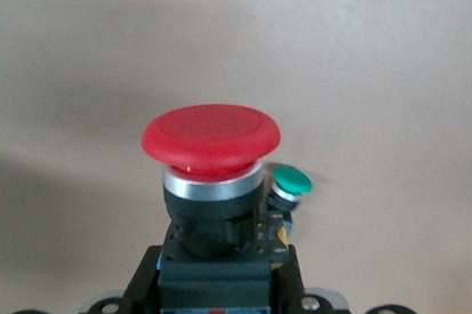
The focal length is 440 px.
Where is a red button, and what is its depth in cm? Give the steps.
Position in the image: (215, 142)
Endpoints: (142, 143), (278, 143)
Size in pixels = 278 - 142 = 136 px
Physical size ~ 4.0 cm
Distance from the camera = focal length * physical size / size in pixels = 440 * 4.0 / 136 = 12.9 cm
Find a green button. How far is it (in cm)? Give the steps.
Position in the image: (290, 179)
Endpoints: (274, 170), (309, 191)
Size in pixels = sqrt((309 - 274)**2 + (191 - 170)**2) = 41 px
Physical size ~ 3.7 cm
Distance from the camera = focal length * physical size / size in pixels = 440 * 3.7 / 41 = 39.7 cm
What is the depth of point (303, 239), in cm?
44.4
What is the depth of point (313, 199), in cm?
43.4
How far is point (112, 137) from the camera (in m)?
0.41
